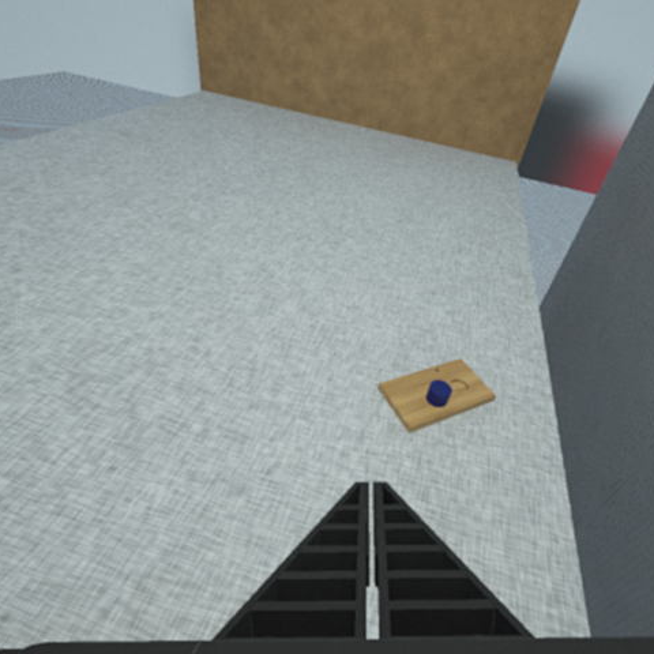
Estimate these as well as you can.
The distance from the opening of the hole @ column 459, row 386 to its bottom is 0.4 centimetres.
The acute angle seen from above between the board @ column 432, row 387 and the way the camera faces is 61 deg.
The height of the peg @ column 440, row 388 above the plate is 1.9 centimetres.
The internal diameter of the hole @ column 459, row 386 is 2.3 centimetres.
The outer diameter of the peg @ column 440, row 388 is 2.7 centimetres.
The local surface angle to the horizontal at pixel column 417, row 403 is 0 deg.
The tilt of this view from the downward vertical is 51 deg.
